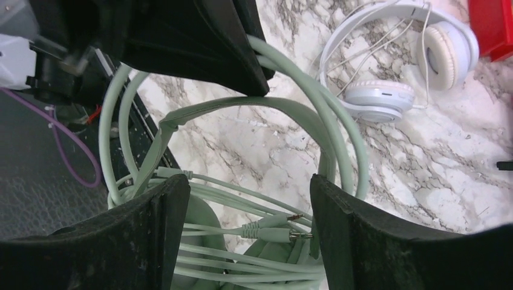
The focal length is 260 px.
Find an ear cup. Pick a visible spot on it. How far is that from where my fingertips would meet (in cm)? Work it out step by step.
Where the fingertips would meet: at (248, 180), depth ≈ 14.9 cm
Ear cup: at (446, 54), depth ≈ 33.2 cm
Forward = object depth - fingertip depth = 33.2 - 14.9 = 18.3 cm
Right of the fingertips ≈ 24.6 cm
Down from the fingertips ≈ -13.7 cm
Straight-line distance = √(forward² + right² + down²) = √(18.3² + 24.6² + (-13.7)²) = 33.6 cm
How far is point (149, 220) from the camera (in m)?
0.10
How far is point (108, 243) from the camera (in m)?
0.07
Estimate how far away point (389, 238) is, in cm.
6.1
